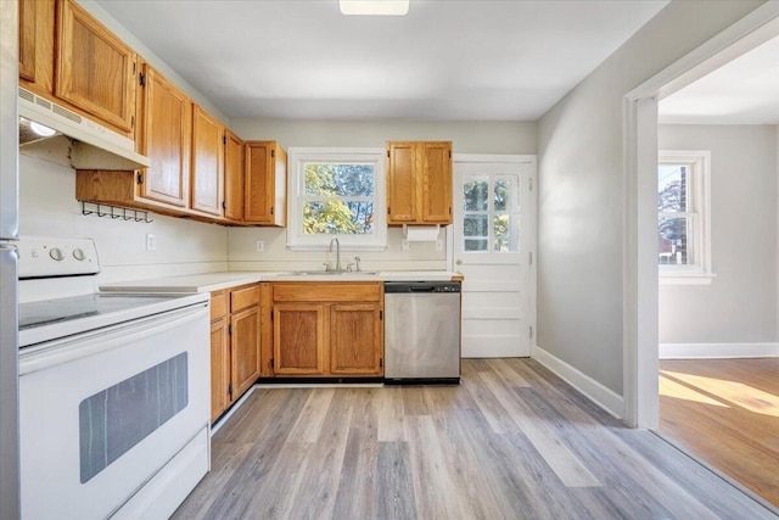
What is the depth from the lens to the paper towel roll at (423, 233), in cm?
329.9
